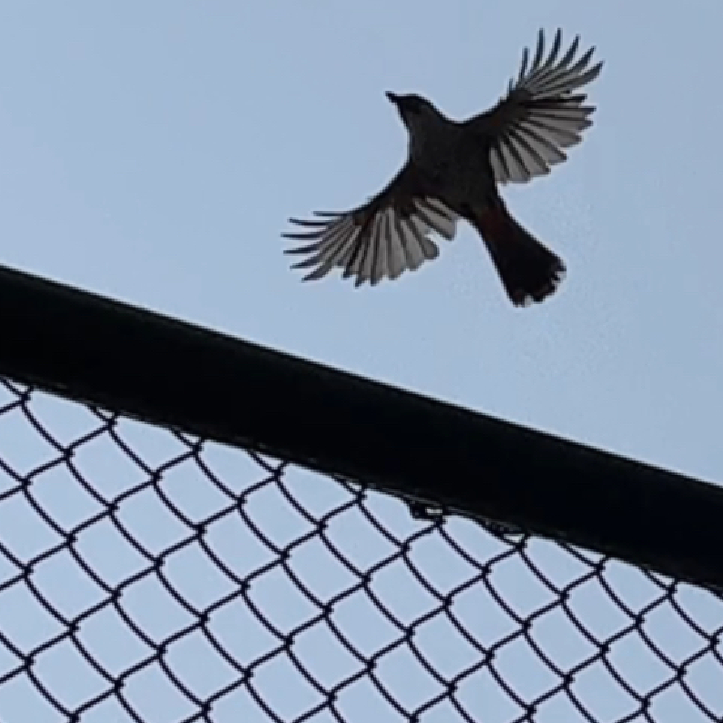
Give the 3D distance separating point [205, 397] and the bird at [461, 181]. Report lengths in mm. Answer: 1090 mm
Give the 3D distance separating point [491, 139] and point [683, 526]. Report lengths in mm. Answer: 1030 mm
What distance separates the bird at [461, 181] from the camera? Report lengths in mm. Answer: 2236 mm
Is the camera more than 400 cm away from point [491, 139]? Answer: nope
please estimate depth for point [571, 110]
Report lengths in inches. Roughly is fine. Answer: 84 in
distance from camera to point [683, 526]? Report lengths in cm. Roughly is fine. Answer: 118 cm
